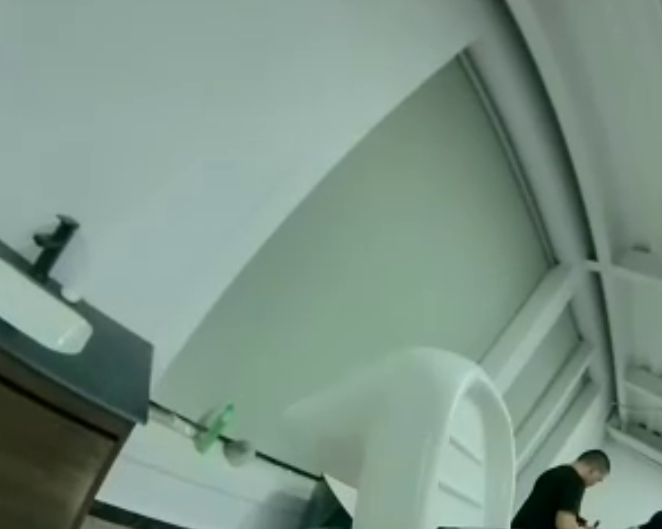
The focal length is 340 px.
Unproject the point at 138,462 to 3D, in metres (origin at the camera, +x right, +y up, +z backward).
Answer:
(-0.711, -0.647, -1.013)

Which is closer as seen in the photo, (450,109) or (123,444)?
(123,444)

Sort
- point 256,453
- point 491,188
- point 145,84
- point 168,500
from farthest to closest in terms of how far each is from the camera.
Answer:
point 491,188 → point 256,453 → point 168,500 → point 145,84

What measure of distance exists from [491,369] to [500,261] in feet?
2.25

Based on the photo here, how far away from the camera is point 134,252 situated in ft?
3.20

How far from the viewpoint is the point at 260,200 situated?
1121 mm

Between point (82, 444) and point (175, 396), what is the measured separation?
2.235 ft

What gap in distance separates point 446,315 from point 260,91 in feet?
4.43

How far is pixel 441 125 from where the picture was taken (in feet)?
5.12

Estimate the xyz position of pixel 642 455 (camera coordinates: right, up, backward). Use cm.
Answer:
(400.2, -220.9, -278.2)

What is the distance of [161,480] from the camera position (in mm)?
1049

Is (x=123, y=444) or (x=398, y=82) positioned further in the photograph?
(x=398, y=82)

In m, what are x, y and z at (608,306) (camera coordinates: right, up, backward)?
(2.109, -0.200, -2.108)

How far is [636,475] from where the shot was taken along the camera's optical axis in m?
2.66

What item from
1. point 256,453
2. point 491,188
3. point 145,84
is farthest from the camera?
point 491,188

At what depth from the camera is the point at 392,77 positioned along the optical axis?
1.24 m

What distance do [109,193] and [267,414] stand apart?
103.4cm

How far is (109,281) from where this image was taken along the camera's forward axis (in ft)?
3.12

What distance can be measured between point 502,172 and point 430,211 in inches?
22.20

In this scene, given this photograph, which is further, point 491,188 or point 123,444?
point 491,188

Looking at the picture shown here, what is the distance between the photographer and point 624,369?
2489 millimetres

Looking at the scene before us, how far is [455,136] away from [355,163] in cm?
56.4

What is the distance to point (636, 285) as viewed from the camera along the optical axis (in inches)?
78.99
